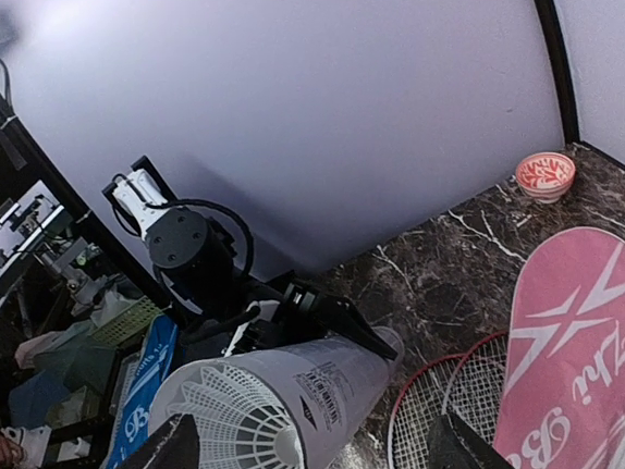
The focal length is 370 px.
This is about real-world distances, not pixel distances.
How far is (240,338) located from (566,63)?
0.815 metres

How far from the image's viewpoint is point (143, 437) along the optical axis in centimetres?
56.2

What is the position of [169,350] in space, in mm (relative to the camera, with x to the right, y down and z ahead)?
(-319, 258, 763)

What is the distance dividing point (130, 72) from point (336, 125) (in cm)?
38.4

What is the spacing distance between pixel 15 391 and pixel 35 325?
123.4 centimetres

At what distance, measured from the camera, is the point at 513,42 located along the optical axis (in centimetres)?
60.8

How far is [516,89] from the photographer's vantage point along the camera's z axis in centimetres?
66.1

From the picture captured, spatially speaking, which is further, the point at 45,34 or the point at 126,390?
the point at 126,390

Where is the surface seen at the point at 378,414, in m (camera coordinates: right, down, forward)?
(0.091, 0.248, 0.471)

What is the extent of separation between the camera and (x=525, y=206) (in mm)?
622

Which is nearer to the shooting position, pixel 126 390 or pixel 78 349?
pixel 126 390

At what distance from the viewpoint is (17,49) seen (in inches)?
18.75

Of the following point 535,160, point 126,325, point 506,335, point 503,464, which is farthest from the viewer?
point 126,325

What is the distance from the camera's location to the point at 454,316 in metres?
0.532

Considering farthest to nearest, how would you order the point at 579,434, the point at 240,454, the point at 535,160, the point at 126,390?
1. the point at 126,390
2. the point at 535,160
3. the point at 579,434
4. the point at 240,454

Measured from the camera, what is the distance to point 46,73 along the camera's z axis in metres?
0.515

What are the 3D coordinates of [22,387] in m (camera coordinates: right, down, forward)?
(-1.762, 0.914, 1.651)

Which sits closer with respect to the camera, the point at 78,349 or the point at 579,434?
the point at 579,434

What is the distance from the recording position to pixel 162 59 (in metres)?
0.551

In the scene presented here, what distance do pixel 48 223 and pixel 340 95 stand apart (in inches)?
27.25

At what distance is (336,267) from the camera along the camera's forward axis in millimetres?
758

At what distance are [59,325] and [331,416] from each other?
386.8 cm

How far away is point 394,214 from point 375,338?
0.520 metres
